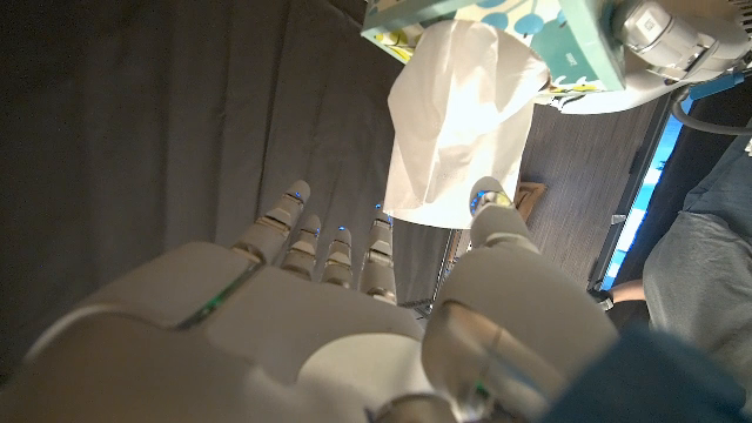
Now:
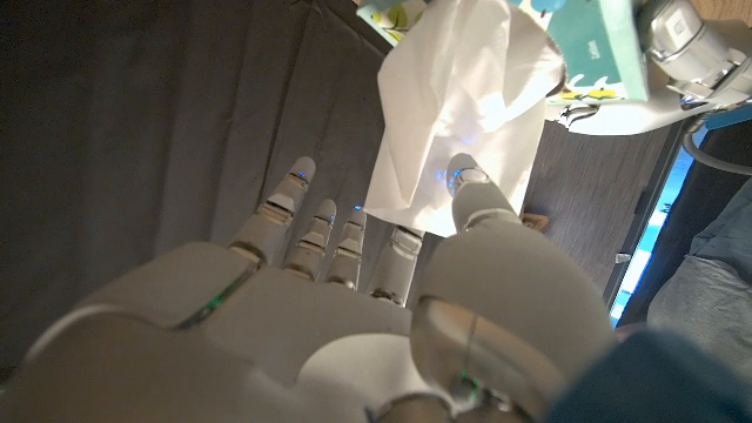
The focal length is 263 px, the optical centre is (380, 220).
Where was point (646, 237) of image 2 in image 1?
[641, 196]
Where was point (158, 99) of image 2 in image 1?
[151, 98]
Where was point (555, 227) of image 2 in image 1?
[551, 193]
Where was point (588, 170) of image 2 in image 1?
[582, 134]
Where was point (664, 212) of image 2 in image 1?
[659, 169]
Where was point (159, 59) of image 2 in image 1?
[147, 57]
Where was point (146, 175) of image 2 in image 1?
[148, 175]
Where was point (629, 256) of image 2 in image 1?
[624, 216]
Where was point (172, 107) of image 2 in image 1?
[166, 105]
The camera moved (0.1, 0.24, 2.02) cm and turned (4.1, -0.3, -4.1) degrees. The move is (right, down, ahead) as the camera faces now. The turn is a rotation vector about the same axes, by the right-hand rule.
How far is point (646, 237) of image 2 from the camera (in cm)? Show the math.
In image 1: (641, 196)
Lens distortion: small
With the camera's turn undone = (641, 196) rotated by (-4.1, 0.3, 4.1) degrees = (644, 234)
Shift in y = 234 - 237 = -3 px, too small to triangulate
Depth ~ 191.1 cm
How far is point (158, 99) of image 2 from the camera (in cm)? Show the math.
In image 1: (151, 98)
Lens distortion: small, but non-square pixels can throw off triangulation
Depth ~ 45.1 cm
